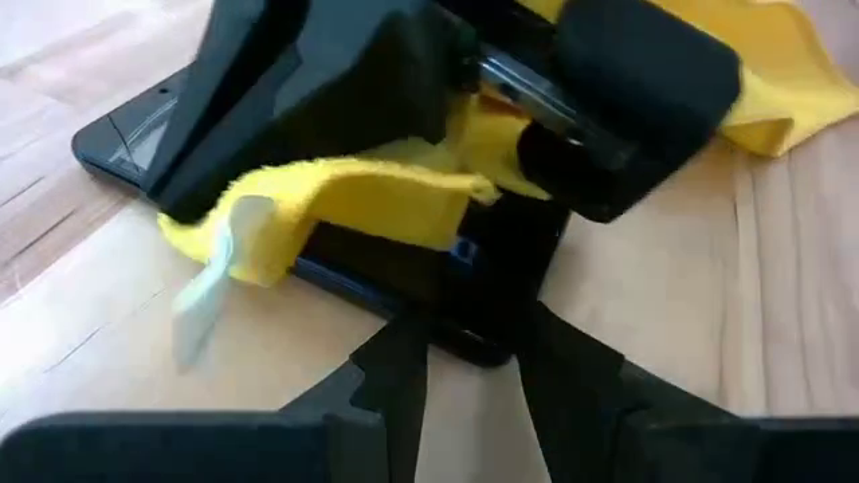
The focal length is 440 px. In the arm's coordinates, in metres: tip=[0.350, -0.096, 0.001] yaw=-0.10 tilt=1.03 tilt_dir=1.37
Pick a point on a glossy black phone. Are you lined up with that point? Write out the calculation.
Glossy black phone: pixel (443, 275)
Going straight down, the gripper lands at: (471, 326)
Gap right in the picture ≈ -0.008 m
Gap up in the picture ≈ 0.015 m
Picture right, in the arm's axes = (cos(yaw), sin(yaw)) = (cos(-0.10), sin(-0.10)) = (0.995, -0.100)
Picture up, in the arm's axes = (-sin(yaw), cos(yaw)) = (0.100, 0.995)
Move = gap right * picture right + gap up * picture up = -0.008 * (0.995, -0.100) + 0.015 * (0.100, 0.995) = (-0.006, 0.016) m
New position = tip + move = (0.350, -0.096) + (-0.006, 0.016) = (0.344, -0.080) m
Distance to move = sqrt((-0.006)^2 + 0.016^2) = 0.017 m
Lined up (within 0.02 m)? 0.017 < 0.02, so yes
